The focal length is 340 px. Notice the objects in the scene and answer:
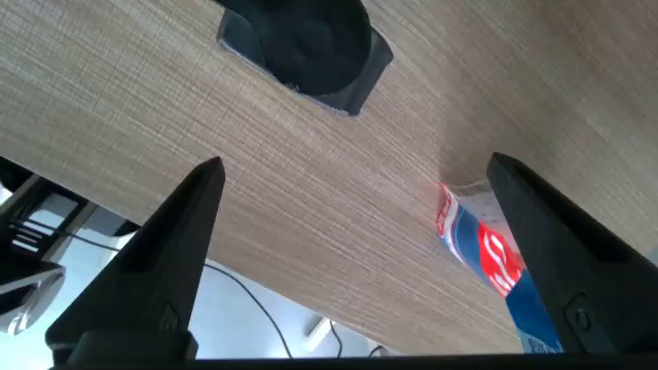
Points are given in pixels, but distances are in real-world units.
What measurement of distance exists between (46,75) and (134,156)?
0.07 m

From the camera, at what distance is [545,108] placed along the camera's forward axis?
259mm

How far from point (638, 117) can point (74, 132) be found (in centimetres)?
42.5

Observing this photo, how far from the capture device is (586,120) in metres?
0.27

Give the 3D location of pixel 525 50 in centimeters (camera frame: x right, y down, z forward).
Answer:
(14.2, -9.7, 24.2)

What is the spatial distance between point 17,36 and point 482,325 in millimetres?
426

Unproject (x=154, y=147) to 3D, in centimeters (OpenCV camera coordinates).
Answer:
(-11.9, -2.5, 22.6)

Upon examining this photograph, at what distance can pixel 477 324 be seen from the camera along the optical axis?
329mm

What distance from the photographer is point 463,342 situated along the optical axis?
33.6 centimetres

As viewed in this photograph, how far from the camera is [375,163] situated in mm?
254

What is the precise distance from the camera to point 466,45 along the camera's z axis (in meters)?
0.23

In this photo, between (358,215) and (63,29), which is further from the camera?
(358,215)

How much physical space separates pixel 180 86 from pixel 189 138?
0.111 feet

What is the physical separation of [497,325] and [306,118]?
0.28m

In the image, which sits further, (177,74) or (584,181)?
(584,181)

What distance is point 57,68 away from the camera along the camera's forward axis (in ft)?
0.66

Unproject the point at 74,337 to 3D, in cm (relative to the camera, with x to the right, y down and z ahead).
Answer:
(-4.7, 2.8, 6.1)

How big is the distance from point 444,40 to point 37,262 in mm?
719

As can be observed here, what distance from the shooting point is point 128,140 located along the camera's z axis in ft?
0.73

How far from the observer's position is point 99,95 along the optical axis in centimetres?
21.0

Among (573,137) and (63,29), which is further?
(573,137)
